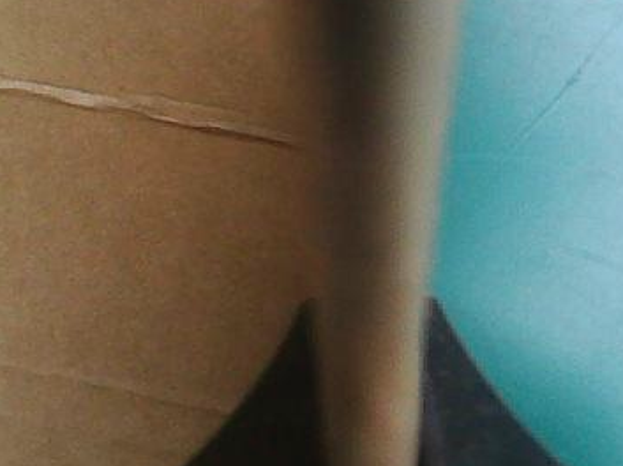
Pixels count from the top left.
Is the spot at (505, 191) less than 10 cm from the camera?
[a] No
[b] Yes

a

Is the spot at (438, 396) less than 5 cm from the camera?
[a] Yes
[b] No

b

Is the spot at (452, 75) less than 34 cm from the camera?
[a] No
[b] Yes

b

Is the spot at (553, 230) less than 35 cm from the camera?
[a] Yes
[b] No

a

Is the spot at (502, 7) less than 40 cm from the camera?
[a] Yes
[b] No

a

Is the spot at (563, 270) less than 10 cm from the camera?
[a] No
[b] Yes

a

